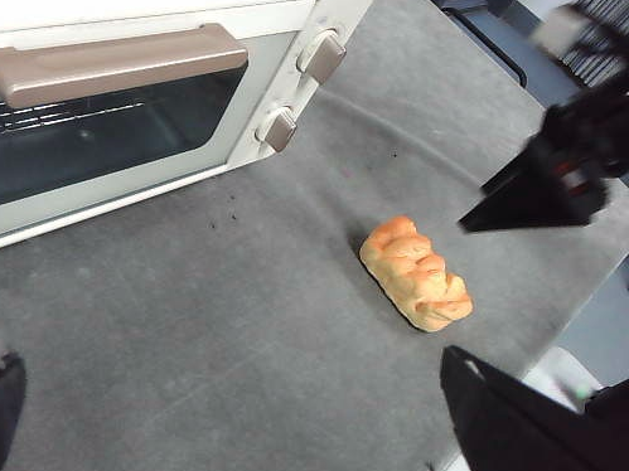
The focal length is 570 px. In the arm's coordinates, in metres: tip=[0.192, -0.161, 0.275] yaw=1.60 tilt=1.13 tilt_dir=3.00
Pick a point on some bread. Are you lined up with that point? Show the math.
Bread: pixel (429, 294)
Spot straight below the gripper: below the image
Offset right in the image ≈ 0.250 m
Offset up in the image ≈ 0.226 m
Image right, in the arm's axes = (cos(yaw), sin(yaw)) = (cos(1.60), sin(1.60)) = (-0.029, 1.000)
Image up, in the arm's axes = (-sin(yaw), cos(yaw)) = (-1.000, -0.029)
Move = offset right × image right + offset up × image up = 0.250 × (-0.029, 1.000) + 0.226 × (-1.000, -0.029) = (-0.233, 0.243) m
Goal = tip + move = (0.192, -0.161) + (-0.233, 0.243) = (-0.041, 0.082) m
Distance to move = √((-0.233)² + 0.243²) = 0.337 m
Lined up (within 0.02 m)? 0.337 ≥ 0.02, so no
